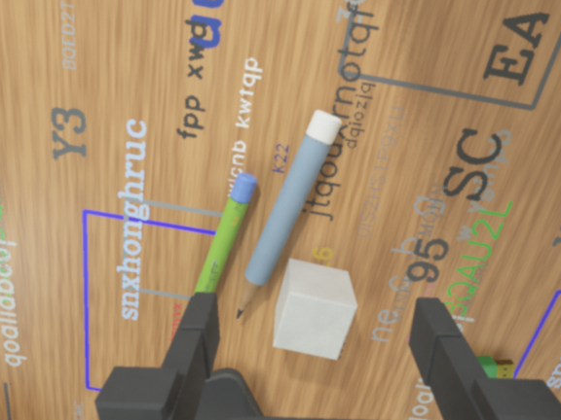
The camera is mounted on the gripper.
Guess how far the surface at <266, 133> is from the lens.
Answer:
190 mm
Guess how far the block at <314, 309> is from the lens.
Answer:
187 mm
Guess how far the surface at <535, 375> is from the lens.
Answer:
244 mm
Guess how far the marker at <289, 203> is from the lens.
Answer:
189 mm
